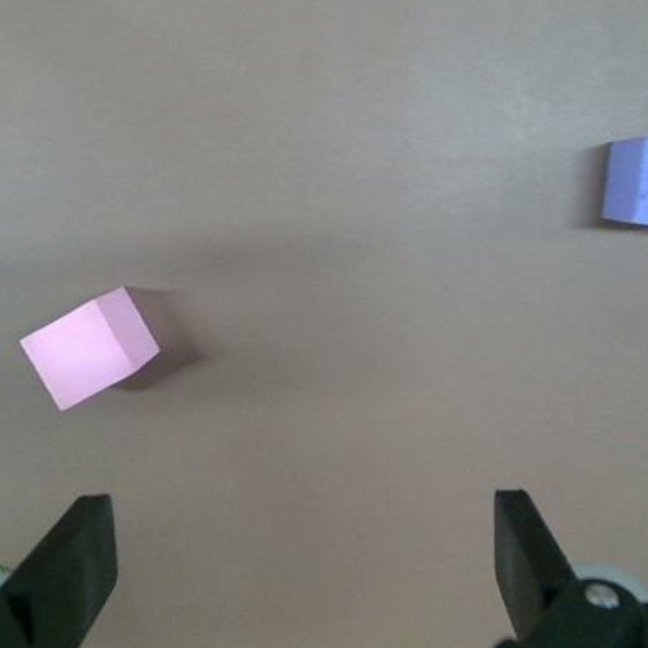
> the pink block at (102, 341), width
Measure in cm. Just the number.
5.7
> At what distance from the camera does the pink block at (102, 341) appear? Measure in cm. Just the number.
45.1
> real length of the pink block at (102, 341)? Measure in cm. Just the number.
8.1
